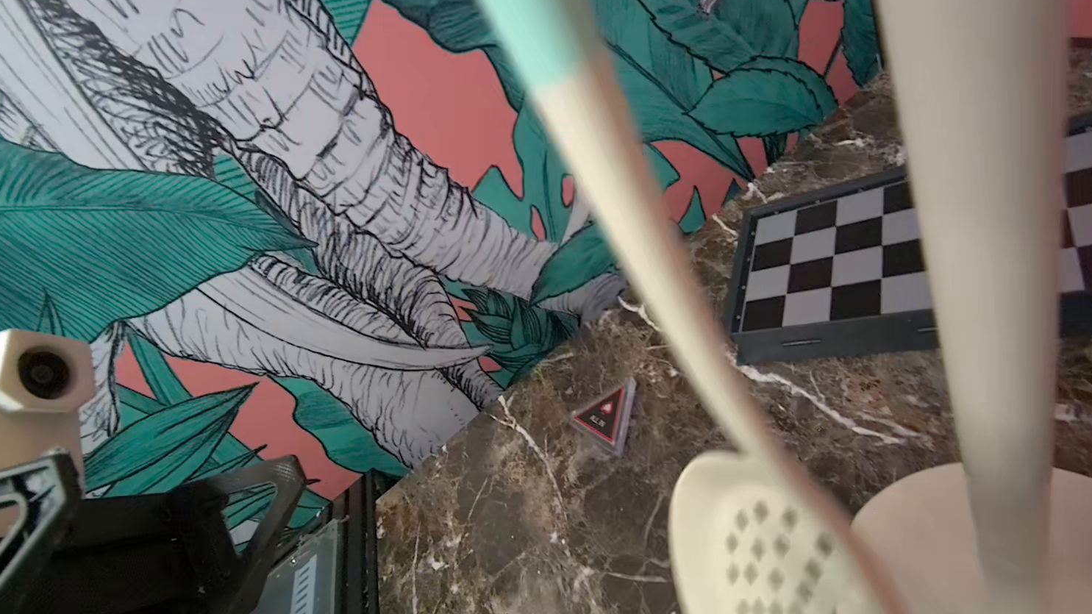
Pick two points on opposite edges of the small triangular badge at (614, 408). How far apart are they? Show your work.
Physical size ≈ 5.6 cm
Endpoints: (595, 436), (634, 382)
Apparent size = √((634 - 595)² + (436 - 382)²) = 67 px
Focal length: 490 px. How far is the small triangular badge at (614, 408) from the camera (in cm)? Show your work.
Distance from the camera = focal length · physical size / apparent size = 490 · 5.6 / 67 = 41.0 cm
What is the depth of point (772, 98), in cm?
50.7
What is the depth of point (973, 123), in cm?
7.2
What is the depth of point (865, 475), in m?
0.289
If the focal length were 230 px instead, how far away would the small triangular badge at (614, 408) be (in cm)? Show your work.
Distance from the camera = focal length · physical size / apparent size = 230 · 5.6 / 67 = 19.2 cm
